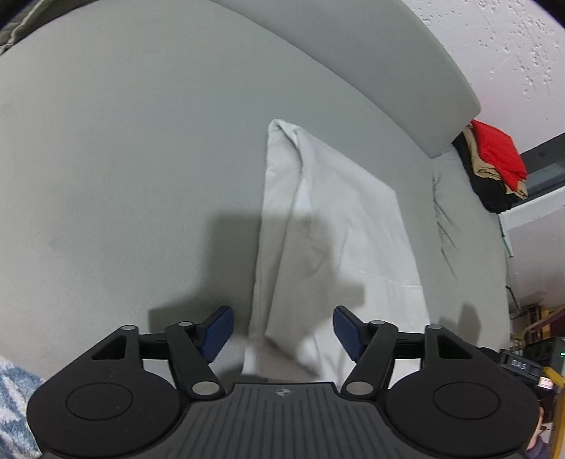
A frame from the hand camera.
The segment joining the spot at pixel [413, 101] and the white garment at [328, 225] has a length of 52 cm.
Out of the white garment at [328, 225] and the grey sofa seat at [134, 170], the one further from the camera is the white garment.
The range from the camera to the grey sofa backrest at [388, 71] is 46 cm.
